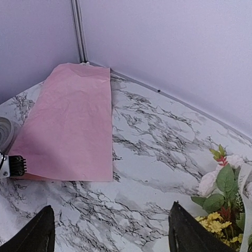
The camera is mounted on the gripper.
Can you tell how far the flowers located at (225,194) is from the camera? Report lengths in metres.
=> 0.279
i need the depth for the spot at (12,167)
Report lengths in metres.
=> 0.250
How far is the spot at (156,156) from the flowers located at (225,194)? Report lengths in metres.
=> 0.177
